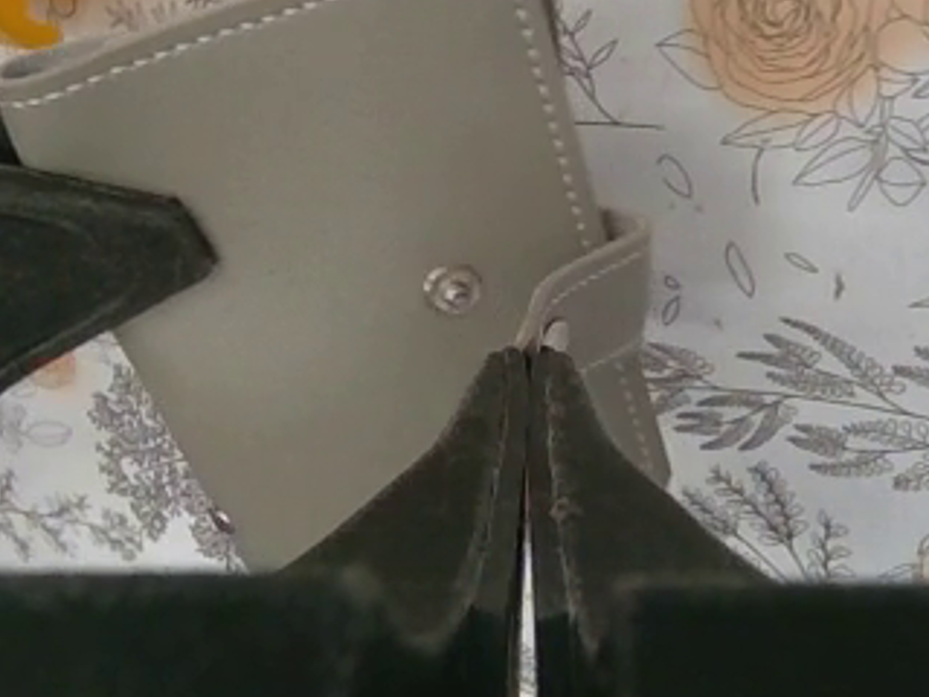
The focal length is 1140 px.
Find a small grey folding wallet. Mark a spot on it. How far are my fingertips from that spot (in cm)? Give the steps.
Where the fingertips would meet: pixel (530, 381), depth ≈ 14.9 cm
Small grey folding wallet: pixel (361, 132), depth ≈ 16.1 cm
Ahead = object depth − fingertip depth = 16.1 − 14.9 = 1.2 cm
Right of the fingertips ≈ -2.4 cm
Down from the fingertips ≈ -3.3 cm
Distance = √(ahead² + right² + down²) = √(1.2² + (-2.4)² + (-3.3)²) = 4.3 cm
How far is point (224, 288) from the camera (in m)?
0.169
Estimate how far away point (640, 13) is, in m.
0.243
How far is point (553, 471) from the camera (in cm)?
10.2
